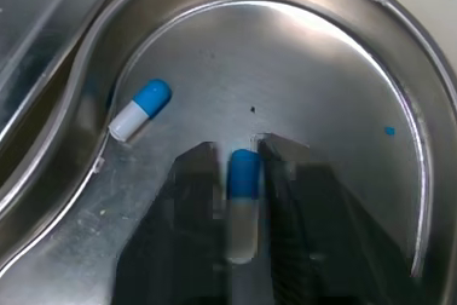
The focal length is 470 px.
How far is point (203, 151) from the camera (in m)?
0.094
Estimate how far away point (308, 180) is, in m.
0.079
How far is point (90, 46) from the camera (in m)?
0.130
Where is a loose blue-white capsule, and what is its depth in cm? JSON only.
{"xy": [142, 110], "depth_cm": 14.1}
